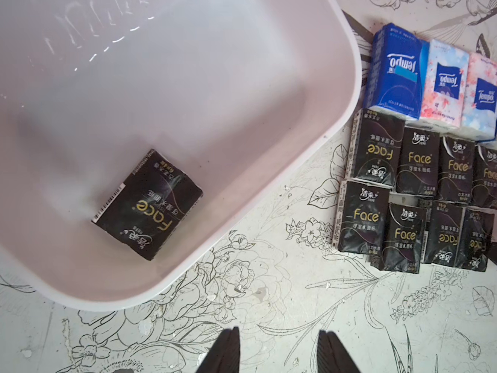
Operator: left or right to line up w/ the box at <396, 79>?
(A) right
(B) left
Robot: (A) right
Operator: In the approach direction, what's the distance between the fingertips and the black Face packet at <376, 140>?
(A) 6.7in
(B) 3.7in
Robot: (A) 6.7in
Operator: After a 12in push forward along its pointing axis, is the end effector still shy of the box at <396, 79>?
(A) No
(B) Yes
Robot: (A) No
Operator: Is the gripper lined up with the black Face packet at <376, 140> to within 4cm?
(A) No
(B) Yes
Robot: (A) No
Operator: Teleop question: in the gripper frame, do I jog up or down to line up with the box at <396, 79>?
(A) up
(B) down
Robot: (A) up
